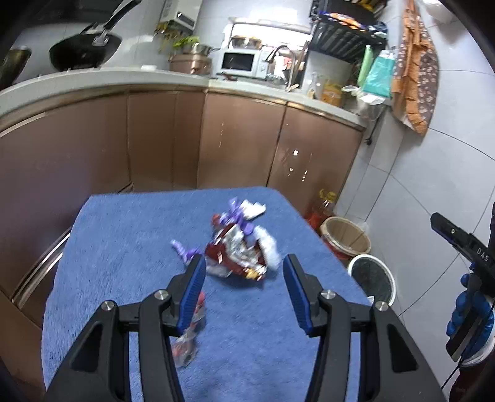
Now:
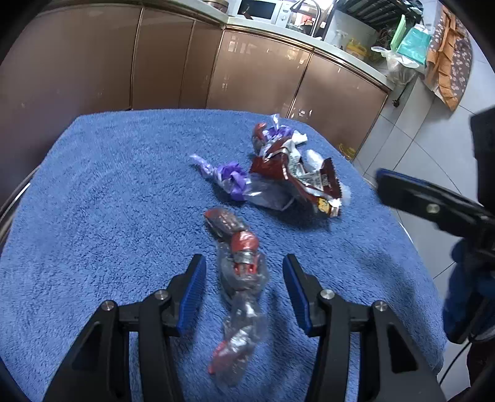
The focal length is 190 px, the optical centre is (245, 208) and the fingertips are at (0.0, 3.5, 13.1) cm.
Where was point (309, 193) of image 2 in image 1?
[242, 266]
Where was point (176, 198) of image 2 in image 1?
[163, 270]
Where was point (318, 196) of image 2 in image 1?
[248, 267]
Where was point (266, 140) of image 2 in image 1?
[222, 225]
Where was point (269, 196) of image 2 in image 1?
[216, 269]
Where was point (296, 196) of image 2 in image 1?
[232, 269]
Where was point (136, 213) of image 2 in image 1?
[140, 280]
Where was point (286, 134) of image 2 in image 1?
[237, 217]
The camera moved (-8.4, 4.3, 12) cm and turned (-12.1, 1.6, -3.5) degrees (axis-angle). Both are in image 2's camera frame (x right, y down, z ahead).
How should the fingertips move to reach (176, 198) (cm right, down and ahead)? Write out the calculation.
Same point in image 1: (163, 270)
Lens distortion: too large to triangulate
Depth ~ 17.8 cm
Right of the camera ~ -6.8 cm
Down from the camera ~ -0.9 cm
From the fingertips = (right, down, depth) - fingertips = (-6.8, -0.9, 17.8) - (0.0, 3.5, 13.1) = (-6.8, -4.4, 4.7) cm
Between the fingers? no
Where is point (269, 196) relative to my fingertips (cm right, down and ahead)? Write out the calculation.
Same point in image 1: (216, 269)
Lens distortion: small
Corrected for the turn = (216, 269) rotated by (12.1, -1.6, 3.5) degrees = (210, 225)
Disparity in x = 210 - 269 = -59 px
Pixels from centre = 210 - 245 = -35 px
Depth = (focal length * move right - pixels from centre * move ahead) / disparity = (190 * (-8.4) - (-35) * 12) / (-59) = (-1596 - (-420)) / (-59) = -1176 / (-59) = 19.9 cm
Right of the camera = (x - centre x) * depth / focal length = (269 - 245) * 19.9 / 190 = 2.5 cm
Down from the camera = (y - centre y) * depth / focal length = (196 - 208) * 19.9 / 190 = -1.3 cm
From the fingertips = (right, down, depth) - fingertips = (2.5, -1.3, 19.9) - (0.0, 3.5, 13.1) = (2.5, -4.8, 6.8) cm
Between the fingers? no
